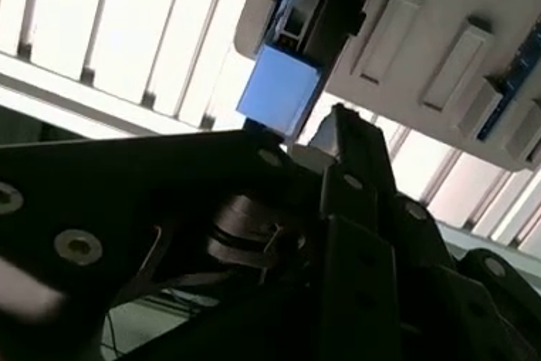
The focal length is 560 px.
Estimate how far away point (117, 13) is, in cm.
33.2
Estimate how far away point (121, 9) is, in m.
0.331
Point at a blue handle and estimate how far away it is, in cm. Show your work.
Location: (279, 87)
Edges: (249, 77), (307, 104)
Size in the image = sqrt((307 - 249)**2 + (104 - 77)**2) = 64 px
Physical size ~ 2.1 cm
Distance = focal length * physical size / size in the image = 560 * 2.1 / 64 = 18.4 cm
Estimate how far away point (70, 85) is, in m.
0.355
